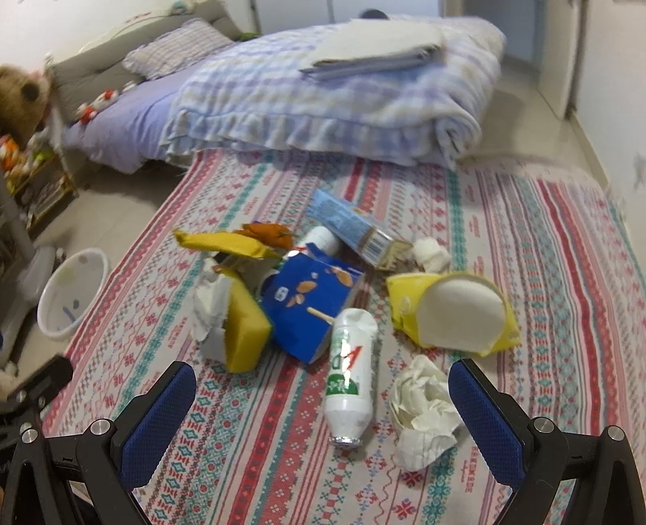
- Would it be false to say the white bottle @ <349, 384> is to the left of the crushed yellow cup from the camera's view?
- no
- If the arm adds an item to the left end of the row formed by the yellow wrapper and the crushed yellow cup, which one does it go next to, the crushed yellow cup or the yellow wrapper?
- the yellow wrapper
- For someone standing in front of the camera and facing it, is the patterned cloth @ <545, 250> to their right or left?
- left
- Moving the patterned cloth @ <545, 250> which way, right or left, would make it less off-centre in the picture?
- left
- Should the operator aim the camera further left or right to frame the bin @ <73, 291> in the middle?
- left
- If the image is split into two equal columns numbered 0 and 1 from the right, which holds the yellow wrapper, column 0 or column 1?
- column 1
